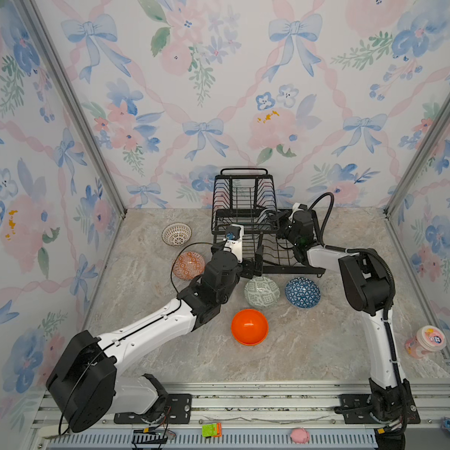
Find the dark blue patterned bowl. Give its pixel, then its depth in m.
(303, 293), 0.963 m
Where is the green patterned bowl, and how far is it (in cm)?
(262, 292), 96.1 cm
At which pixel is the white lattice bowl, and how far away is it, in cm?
(177, 234), 111.6 cm
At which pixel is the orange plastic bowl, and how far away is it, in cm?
(249, 327), 86.5 cm
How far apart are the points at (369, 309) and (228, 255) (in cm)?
33.7
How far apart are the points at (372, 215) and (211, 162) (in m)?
0.724
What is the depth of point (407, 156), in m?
1.051
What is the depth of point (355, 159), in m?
1.063
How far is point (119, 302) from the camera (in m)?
0.958
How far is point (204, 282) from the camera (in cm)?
60.7
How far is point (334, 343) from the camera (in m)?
0.870
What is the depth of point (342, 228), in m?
1.164
